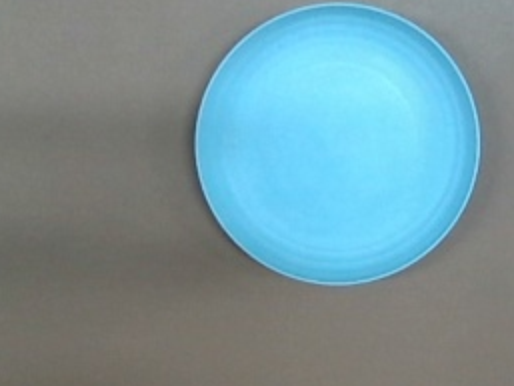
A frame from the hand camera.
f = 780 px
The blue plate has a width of 0.201 meters.
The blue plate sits 0.559 meters from the camera.
